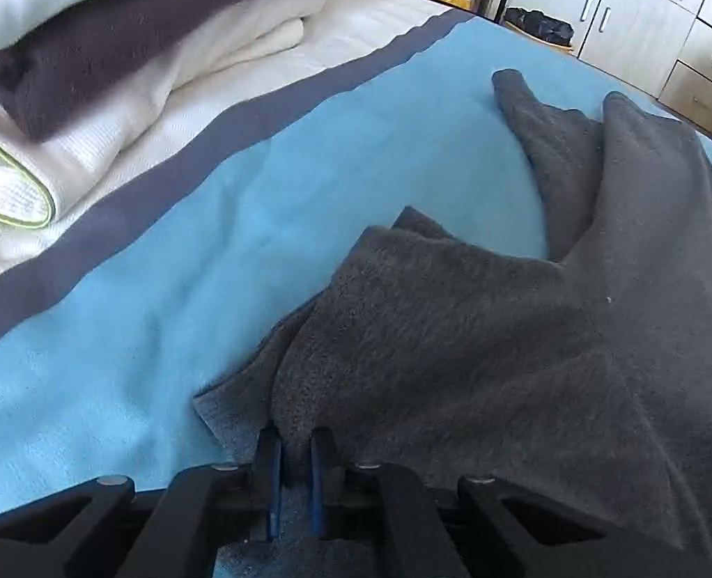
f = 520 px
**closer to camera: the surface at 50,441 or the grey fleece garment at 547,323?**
That would be the surface at 50,441.

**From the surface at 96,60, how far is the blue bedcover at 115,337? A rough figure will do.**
124 millimetres

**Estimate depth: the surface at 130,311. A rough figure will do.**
I'd say 178 millimetres.

